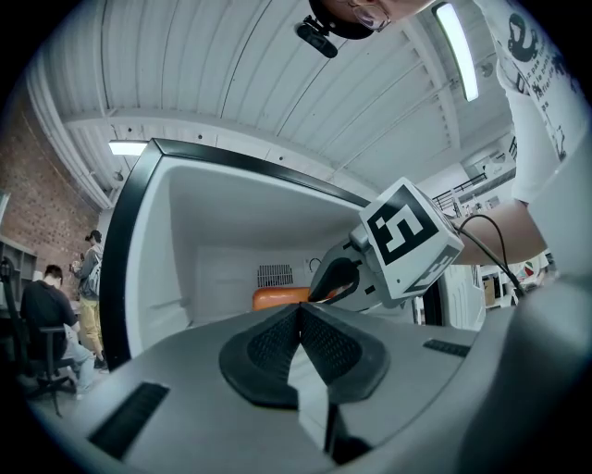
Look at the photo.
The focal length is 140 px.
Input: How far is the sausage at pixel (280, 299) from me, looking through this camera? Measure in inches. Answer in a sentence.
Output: Measured from the camera, the sausage at pixel (280, 299) is 7.4in away.
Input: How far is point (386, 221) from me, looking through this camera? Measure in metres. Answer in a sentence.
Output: The distance between the lens and point (386, 221) is 0.111m.
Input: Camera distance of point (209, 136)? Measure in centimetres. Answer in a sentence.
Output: From the lens, point (209, 136) is about 137.4cm away.
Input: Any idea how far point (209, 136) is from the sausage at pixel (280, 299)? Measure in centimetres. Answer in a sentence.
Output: In the real scene, point (209, 136) and the sausage at pixel (280, 299) are separated by 210.1cm, point to point.
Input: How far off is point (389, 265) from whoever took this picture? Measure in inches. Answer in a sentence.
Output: The depth of point (389, 265) is 3.9in.
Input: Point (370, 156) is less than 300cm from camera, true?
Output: yep
